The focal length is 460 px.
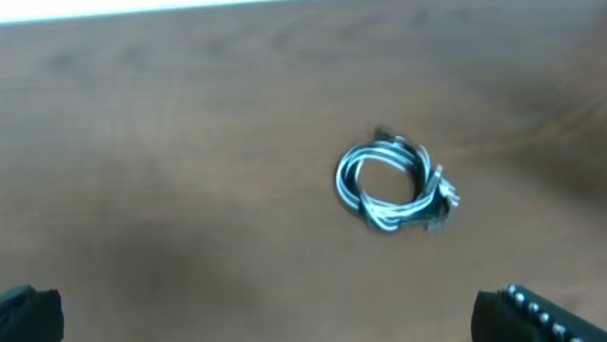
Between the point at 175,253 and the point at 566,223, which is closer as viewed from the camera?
the point at 175,253

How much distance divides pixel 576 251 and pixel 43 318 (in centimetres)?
55.8

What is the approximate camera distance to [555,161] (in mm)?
599

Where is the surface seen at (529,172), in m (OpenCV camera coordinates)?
(0.274, 0.001, 0.581)

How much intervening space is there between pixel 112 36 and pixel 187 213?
292 millimetres

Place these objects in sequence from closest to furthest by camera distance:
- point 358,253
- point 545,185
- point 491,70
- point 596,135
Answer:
point 358,253 → point 545,185 → point 596,135 → point 491,70

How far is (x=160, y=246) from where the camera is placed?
434mm

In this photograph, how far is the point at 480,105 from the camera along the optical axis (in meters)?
0.64

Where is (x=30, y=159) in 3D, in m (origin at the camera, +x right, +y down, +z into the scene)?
(-0.285, -0.012, 0.459)

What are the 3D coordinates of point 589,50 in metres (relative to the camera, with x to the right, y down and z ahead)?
(0.458, -0.195, 0.763)

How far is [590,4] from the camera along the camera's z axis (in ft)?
2.80

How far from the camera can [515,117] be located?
0.64 meters

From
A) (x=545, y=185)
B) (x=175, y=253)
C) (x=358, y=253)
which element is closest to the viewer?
(x=175, y=253)

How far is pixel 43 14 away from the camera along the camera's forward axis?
1.918 feet

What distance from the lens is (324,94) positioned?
596 mm

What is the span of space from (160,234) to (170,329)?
9.2cm

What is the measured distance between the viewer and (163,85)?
0.55 metres

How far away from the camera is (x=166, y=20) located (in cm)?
62.6

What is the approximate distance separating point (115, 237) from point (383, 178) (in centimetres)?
29.3

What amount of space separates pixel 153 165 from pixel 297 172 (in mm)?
156

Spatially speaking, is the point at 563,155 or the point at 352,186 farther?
the point at 563,155

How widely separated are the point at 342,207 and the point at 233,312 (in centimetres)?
16.1

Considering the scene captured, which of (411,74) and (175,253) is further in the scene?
(411,74)
